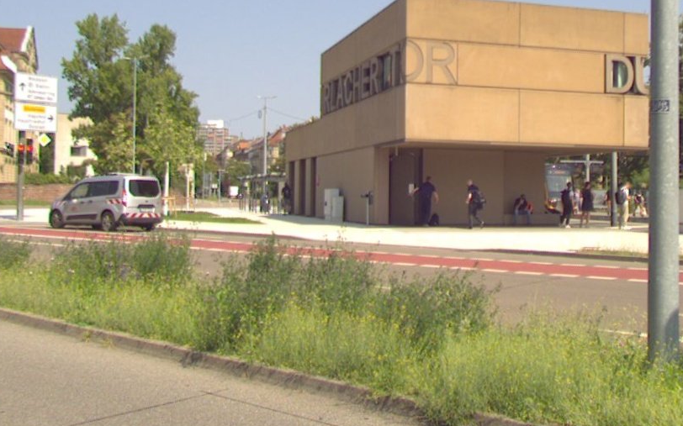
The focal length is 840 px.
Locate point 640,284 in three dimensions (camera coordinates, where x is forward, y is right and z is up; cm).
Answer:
(1295, 469, -109)

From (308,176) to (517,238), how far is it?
17068 mm

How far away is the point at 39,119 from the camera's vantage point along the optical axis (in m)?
36.3

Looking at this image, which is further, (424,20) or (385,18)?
(385,18)

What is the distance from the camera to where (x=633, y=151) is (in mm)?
29168

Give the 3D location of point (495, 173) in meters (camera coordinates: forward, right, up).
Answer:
(31.36, 5.89, 1.45)

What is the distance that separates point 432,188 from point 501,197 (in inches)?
140

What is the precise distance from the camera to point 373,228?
30436 mm

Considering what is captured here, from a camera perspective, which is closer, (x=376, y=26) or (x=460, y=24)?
(x=460, y=24)

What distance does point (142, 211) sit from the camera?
27479mm

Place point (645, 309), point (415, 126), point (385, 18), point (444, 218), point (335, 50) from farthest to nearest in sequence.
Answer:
point (335, 50) > point (444, 218) > point (385, 18) > point (415, 126) > point (645, 309)

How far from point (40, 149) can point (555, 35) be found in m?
22.0

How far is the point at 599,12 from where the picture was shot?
28.3 meters

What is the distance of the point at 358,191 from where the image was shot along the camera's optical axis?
106ft

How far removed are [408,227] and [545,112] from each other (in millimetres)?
6266

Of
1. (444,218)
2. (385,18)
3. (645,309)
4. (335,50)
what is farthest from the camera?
(335,50)

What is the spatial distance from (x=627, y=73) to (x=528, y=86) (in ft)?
12.8

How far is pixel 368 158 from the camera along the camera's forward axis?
30.8m

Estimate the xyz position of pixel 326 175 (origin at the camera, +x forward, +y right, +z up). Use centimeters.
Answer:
(3771, -60, 167)

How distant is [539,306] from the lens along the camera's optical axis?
430 inches

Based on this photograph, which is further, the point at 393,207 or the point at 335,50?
the point at 335,50

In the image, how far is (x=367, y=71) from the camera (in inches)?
1256

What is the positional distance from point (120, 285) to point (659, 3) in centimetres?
659
